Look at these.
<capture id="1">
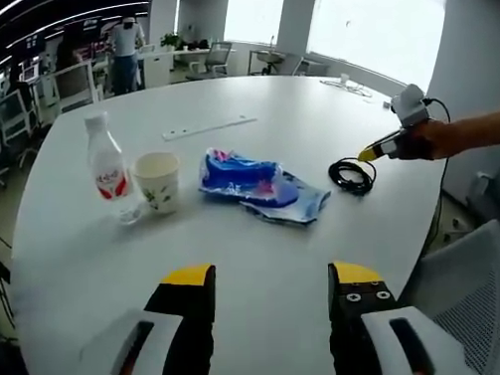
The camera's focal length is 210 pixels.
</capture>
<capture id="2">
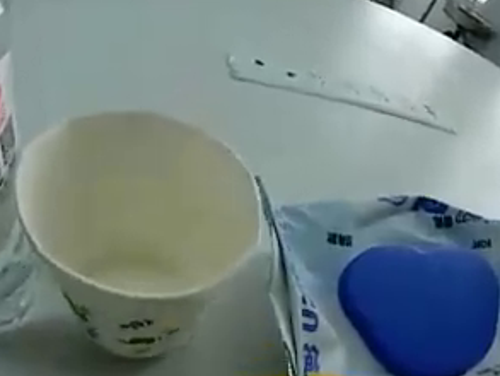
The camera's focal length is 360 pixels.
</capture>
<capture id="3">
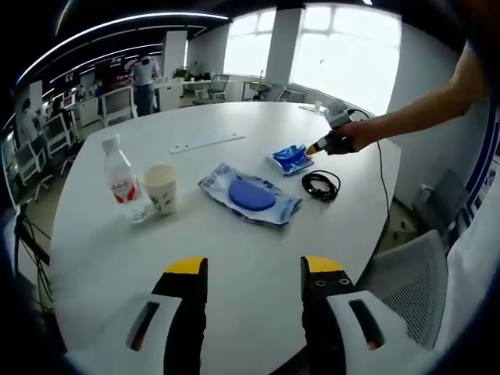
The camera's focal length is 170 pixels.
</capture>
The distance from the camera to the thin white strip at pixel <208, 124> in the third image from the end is 22.6 inches.
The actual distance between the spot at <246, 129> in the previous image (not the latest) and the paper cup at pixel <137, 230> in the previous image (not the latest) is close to 5.6 inches.
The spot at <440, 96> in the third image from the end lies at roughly 52.2 inches from the camera.
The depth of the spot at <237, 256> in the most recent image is 9.9 inches.
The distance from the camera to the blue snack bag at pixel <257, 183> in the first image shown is 13.7 inches.
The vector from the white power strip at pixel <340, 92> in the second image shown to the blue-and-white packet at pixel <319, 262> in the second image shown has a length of 9.6 inches.
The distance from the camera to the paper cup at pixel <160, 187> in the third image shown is 9.6 inches.
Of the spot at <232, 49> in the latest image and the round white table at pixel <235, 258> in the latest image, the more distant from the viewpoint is the spot at <232, 49> in the latest image.
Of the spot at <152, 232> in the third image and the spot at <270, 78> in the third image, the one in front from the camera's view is the spot at <152, 232> in the third image.
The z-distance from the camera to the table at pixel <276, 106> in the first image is 29.5 inches.
